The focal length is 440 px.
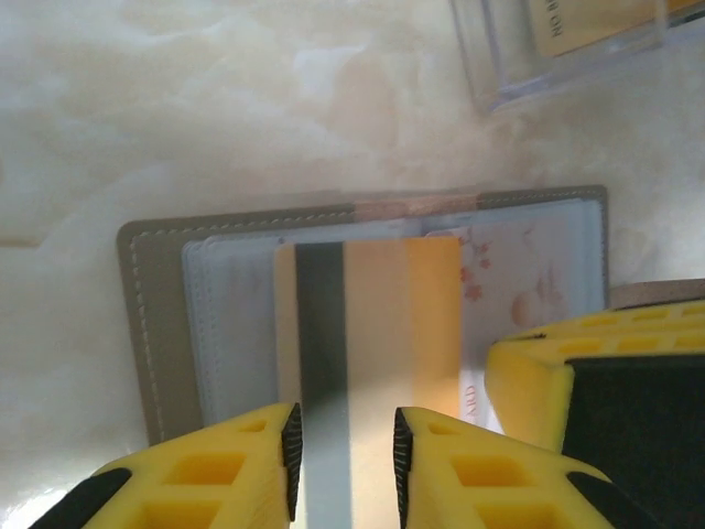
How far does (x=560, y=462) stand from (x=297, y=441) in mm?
51

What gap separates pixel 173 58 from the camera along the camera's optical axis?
0.10 m

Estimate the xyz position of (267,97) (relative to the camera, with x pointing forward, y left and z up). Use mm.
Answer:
(110, 20, 44)

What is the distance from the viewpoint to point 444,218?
13.4 cm

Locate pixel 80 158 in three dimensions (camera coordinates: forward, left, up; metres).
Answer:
(0.096, 0.059, 0.024)

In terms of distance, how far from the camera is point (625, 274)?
170mm

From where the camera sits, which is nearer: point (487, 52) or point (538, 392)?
point (538, 392)

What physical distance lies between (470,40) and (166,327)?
121 mm

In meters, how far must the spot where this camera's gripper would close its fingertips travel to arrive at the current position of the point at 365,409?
0.02

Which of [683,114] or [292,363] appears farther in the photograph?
[683,114]

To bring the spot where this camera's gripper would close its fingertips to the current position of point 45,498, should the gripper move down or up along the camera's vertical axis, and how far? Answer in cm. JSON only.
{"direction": "down", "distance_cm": 1.9}

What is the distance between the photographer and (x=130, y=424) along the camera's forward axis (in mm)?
104

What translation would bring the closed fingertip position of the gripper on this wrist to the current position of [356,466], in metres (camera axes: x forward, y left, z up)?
(0.023, -0.002, -0.019)

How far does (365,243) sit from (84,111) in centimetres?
7.1

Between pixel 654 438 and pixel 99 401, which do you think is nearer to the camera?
pixel 654 438

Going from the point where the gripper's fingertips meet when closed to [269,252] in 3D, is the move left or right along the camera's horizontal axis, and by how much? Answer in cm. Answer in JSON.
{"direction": "left", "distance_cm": 2.0}

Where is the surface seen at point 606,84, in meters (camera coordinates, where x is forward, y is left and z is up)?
(0.157, -0.096, 0.067)

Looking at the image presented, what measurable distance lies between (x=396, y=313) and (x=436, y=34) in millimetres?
83

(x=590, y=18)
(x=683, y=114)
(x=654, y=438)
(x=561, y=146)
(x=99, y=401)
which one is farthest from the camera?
(x=683, y=114)

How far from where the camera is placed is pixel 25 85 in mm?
91

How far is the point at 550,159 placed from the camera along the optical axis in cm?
14.9

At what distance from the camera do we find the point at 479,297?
0.438 feet

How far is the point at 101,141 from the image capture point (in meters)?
0.10

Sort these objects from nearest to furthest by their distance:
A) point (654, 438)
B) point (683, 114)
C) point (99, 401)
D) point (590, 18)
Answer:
point (654, 438) < point (99, 401) < point (590, 18) < point (683, 114)

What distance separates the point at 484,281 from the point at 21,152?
0.12 metres

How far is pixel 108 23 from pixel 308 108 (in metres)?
0.05

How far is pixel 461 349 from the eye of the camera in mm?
131
